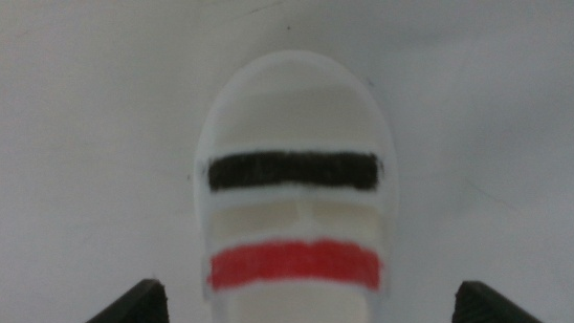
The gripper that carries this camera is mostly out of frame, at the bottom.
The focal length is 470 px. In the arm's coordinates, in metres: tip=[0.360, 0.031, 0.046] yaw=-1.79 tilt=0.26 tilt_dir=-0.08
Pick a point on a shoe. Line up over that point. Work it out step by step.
Shoe: pixel (294, 231)
Going straight down, the gripper lands at: (306, 319)
Error right in the picture ~ -0.002 m
Error up in the picture ~ 0.024 m
Picture right, in the arm's axes = (cos(yaw), sin(yaw)) = (cos(-1.79), sin(-1.79)) = (-0.217, -0.976)
Picture up, in the arm's axes = (-sin(yaw), cos(yaw)) = (0.976, -0.217)
Move = error right * picture right + error up * picture up = -0.002 * (-0.217, -0.976) + 0.024 * (0.976, -0.217) = (0.024, -0.003) m
New position = tip + move = (0.360, 0.031) + (0.024, -0.003) = (0.384, 0.028) m
Distance to move = sqrt(0.024**2 + (-0.003)**2) = 0.024 m
Lined up to begin with (within 0.02 m)? 0.024 >= 0.02, so no
